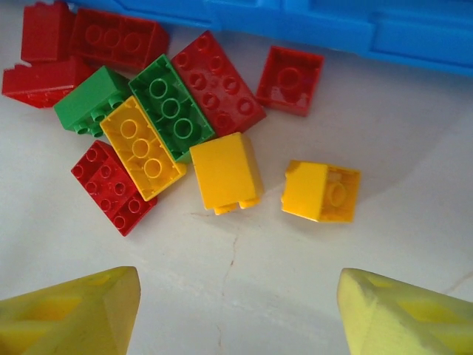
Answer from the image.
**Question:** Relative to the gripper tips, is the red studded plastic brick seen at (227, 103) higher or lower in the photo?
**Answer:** higher

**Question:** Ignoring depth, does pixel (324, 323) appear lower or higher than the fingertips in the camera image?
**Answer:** lower

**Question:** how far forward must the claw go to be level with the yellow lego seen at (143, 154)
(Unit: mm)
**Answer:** 109

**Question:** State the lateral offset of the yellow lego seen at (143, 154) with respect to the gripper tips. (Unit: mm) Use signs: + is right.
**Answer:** -63

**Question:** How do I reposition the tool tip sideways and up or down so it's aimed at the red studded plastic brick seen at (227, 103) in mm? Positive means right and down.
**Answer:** [-7, -33]

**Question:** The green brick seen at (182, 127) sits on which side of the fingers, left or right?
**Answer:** left

